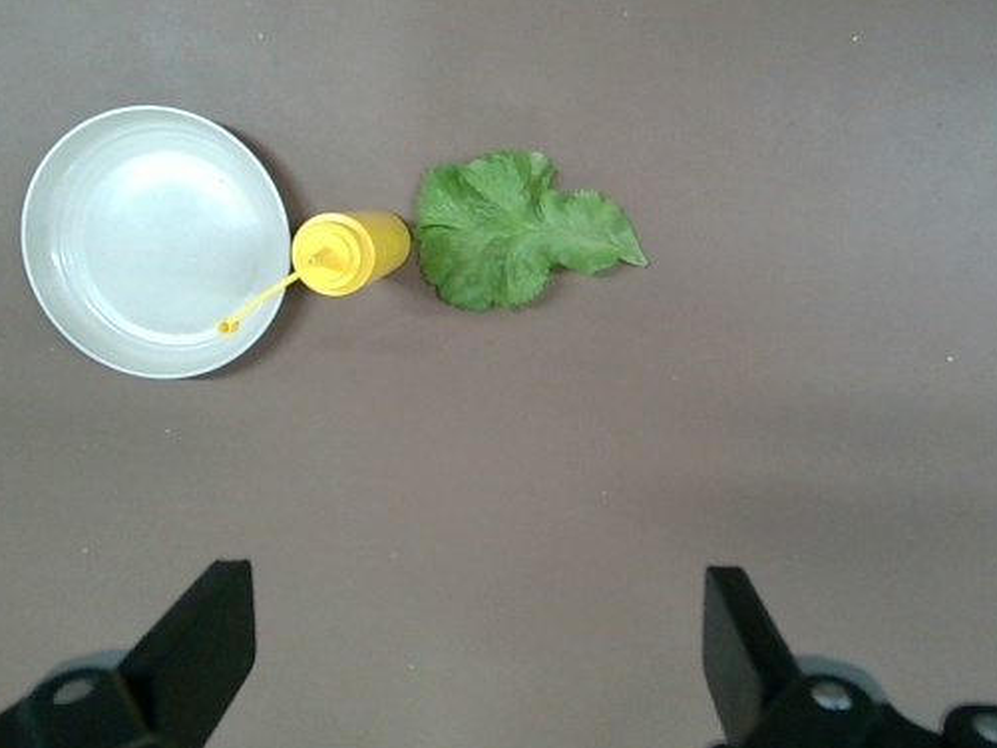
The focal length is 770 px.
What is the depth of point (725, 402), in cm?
58.8
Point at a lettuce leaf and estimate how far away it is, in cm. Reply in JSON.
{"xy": [498, 229], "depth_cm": 56.6}
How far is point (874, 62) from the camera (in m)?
0.555
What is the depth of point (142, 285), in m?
0.579
